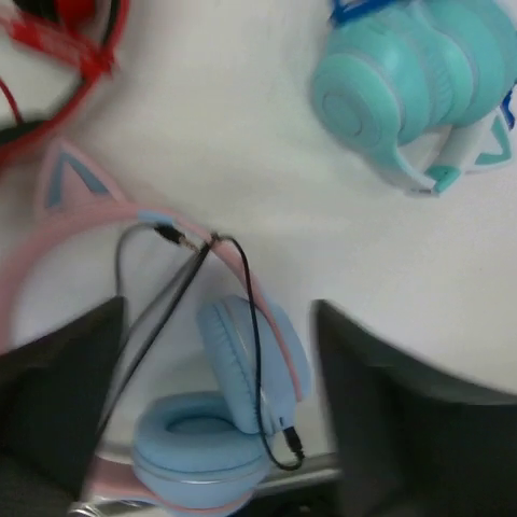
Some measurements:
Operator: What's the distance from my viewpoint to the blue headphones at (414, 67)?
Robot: about 23.4 cm
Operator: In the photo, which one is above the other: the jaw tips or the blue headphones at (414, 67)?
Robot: the blue headphones at (414, 67)
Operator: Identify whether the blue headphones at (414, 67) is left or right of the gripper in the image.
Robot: right
